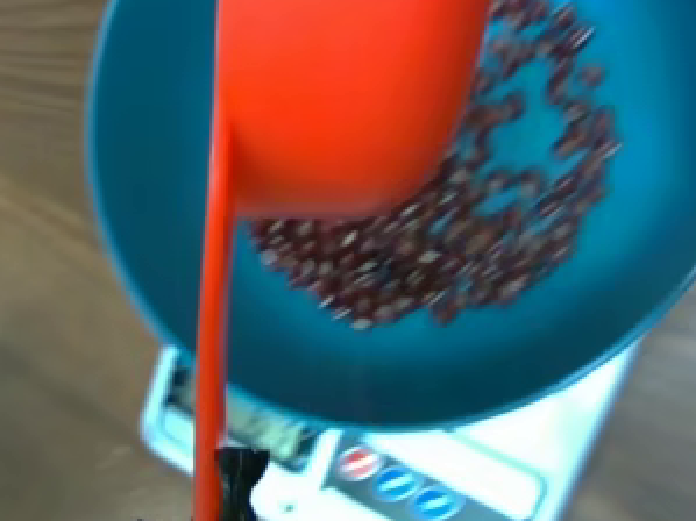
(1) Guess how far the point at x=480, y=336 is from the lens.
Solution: 22.5 centimetres
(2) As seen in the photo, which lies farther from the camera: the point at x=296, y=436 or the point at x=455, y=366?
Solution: the point at x=296, y=436
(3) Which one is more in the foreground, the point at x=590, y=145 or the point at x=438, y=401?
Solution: the point at x=438, y=401
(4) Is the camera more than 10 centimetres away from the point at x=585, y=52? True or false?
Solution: true
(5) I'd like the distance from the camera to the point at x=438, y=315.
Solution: 23.2 centimetres
